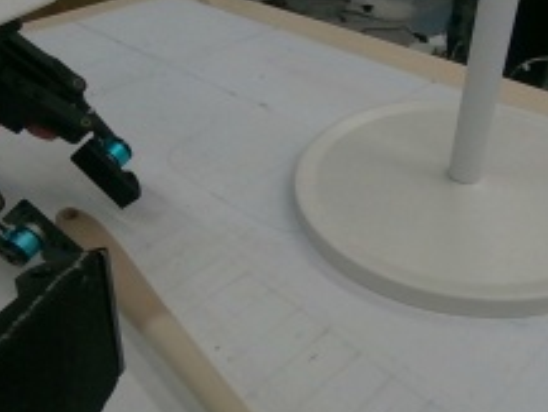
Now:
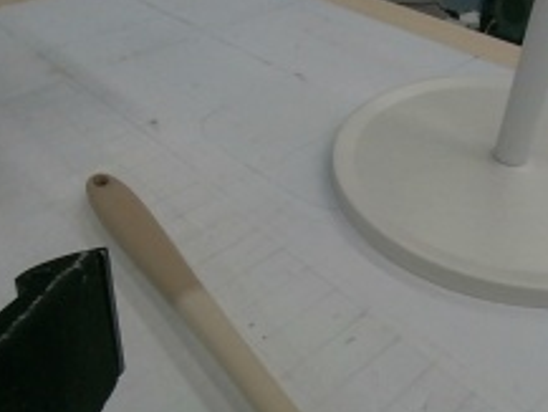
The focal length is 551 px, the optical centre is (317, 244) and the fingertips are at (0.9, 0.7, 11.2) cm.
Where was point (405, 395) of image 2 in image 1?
[365, 407]
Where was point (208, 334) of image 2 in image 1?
[175, 359]
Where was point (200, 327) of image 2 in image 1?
[167, 352]
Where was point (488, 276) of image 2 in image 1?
[443, 290]
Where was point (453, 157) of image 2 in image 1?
[410, 178]
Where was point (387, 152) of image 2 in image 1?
[347, 176]
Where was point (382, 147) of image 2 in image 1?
[342, 171]
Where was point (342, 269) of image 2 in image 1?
[304, 289]
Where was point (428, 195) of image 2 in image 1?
[385, 215]
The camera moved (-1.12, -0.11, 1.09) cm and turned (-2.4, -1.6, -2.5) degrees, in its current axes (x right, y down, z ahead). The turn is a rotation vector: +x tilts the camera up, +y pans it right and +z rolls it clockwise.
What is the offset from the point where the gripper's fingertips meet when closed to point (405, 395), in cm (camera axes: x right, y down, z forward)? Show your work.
Match in image 1: (365, 407)
Lens distortion: small
Corrected for the turn = (365, 407) rotated by (2.4, 1.6, 2.5) degrees = (373, 385)
Shift in x = 373 − 405 = -32 px
Pixels from centre = 373 − 317 = 56 px
Depth = (focal length × move right − pixels from centre × move ahead) ÷ shift = (551 × (-1.12) − 56 × 1.09) ÷ (-32) = (-617.12 − 61.04) ÷ (-32) = -678.16 ÷ (-32) = 21.2 cm
Right of the camera = (x − centre x) × depth ÷ focal length = (405 − 317) × 21.2 ÷ 551 = 3.4 cm
Down from the camera = (y − centre y) × depth ÷ focal length = (395 − 244) × 21.2 ÷ 551 = 5.8 cm
Offset = (right, down, depth) − fingertips = (3.4, 5.8, 21.2) − (0.9, 0.7, 11.2) = (2.5, 5.1, 10.0) cm
Between the fingers? no
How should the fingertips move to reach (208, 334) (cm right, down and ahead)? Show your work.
Match in image 1: (175, 359)
Lens distortion: small
Corrected for the turn = (175, 359) rotated by (2.4, 1.6, 2.5) degrees = (188, 329)
Shift in x = 188 − 208 = -20 px
Pixels from centre = 188 − 317 = -129 px
Depth = (focal length × move right − pixels from centre × move ahead) ÷ shift = (551 × (-1.12) − (-129) × 1.09) ÷ (-20) = (-617.12 − (-140.61)) ÷ (-20) = -476.51 ÷ (-20) = 23.8 cm
Right of the camera = (x − centre x) × depth ÷ focal length = (208 − 317) × 23.8 ÷ 551 = -4.7 cm
Down from the camera = (y − centre y) × depth ÷ focal length = (334 − 244) × 23.8 ÷ 551 = 3.9 cm
Offset = (right, down, depth) − fingertips = (-4.7, 3.9, 23.8) − (0.9, 0.7, 11.2) = (-5.6, 3.2, 12.6) cm
Between the fingers? no
